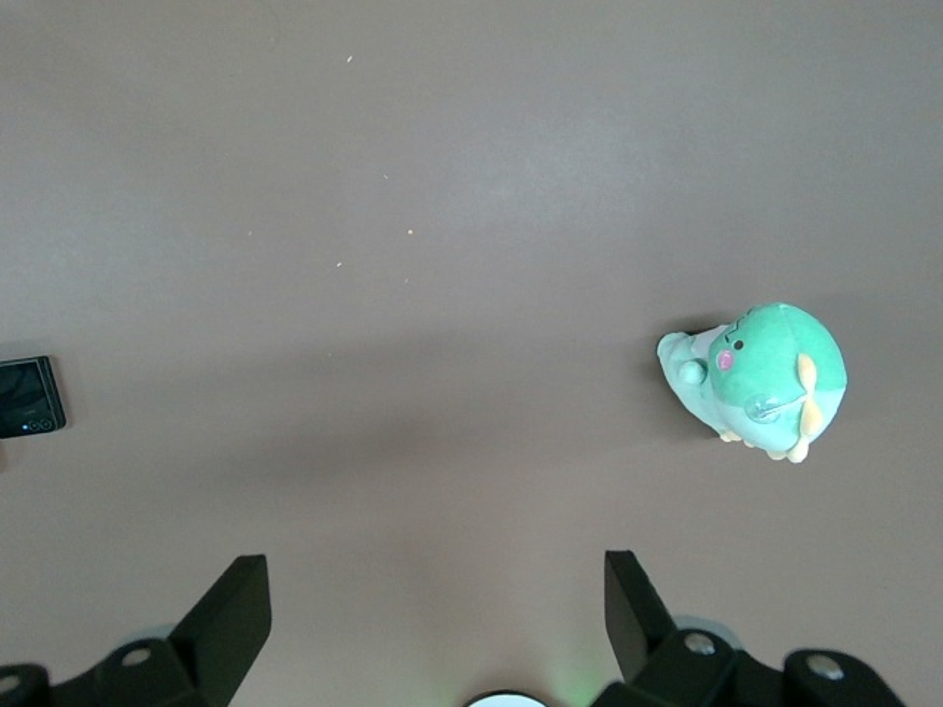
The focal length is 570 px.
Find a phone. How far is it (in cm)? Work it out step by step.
Pixel: (30, 399)
Endpoints: (23, 359), (34, 435)
Span in the image = sqrt((34 - 23)^2 + (435 - 359)^2) = 77 px
Actual span: about 8.5 cm
Distance = focal length * actual span / span in the image = 570 * 8.5 / 77 = 62.9 cm
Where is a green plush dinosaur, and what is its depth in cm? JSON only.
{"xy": [759, 380], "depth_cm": 45.2}
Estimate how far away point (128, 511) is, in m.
0.66
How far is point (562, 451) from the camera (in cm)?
64.1
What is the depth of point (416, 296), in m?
0.61
